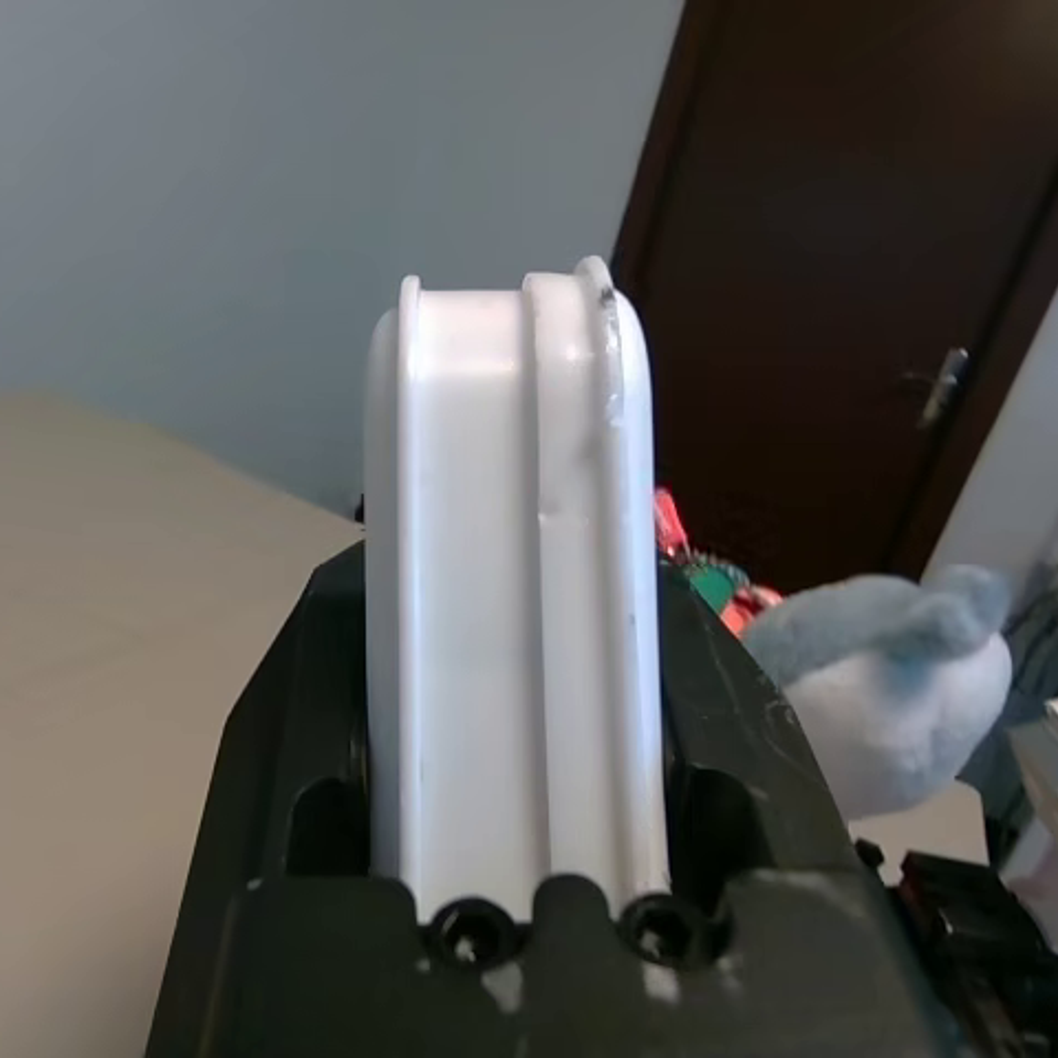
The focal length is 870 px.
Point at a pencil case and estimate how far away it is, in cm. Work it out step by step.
Location: (519, 596)
Edge pixels: (367, 594), (653, 585)
Size in the image = sqrt((653 - 367)**2 + (594 - 585)**2) = 286 px
Physical size ~ 2.8 cm
Distance = focal length * physical size / size in the image = 870 * 2.8 / 286 = 8.5 cm
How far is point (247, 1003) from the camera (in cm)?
6.0
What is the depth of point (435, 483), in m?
0.09
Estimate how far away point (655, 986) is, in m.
0.06
